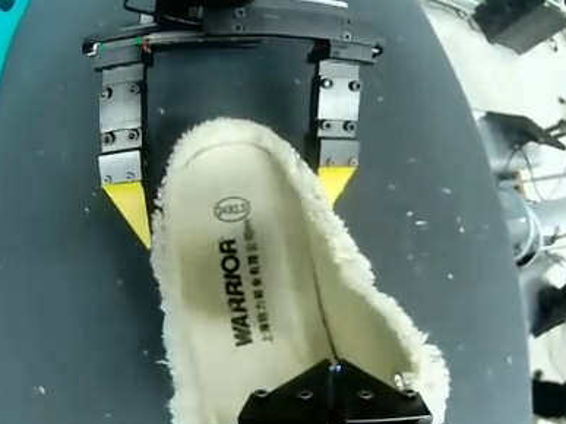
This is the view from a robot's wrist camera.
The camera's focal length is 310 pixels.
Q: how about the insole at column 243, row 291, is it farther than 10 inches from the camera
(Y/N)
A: N.
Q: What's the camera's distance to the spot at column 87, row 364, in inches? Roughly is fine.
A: Approx. 5 inches.
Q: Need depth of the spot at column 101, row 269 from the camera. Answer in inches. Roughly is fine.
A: Approx. 6 inches.
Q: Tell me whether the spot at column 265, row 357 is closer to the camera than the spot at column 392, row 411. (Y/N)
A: N.
